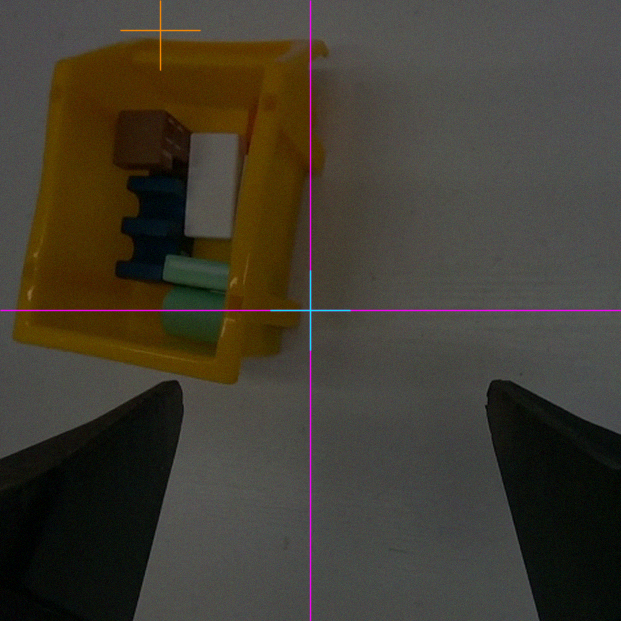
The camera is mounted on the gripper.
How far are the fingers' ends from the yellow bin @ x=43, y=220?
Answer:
19.0 centimetres
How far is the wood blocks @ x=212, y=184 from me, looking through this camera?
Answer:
29.1 centimetres
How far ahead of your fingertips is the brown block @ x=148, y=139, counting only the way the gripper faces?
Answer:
16.6 centimetres
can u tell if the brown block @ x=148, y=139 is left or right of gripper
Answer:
Left
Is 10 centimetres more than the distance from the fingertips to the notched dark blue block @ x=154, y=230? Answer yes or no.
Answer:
No
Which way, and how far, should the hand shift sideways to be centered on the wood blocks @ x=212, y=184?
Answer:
Left: 7.3 centimetres
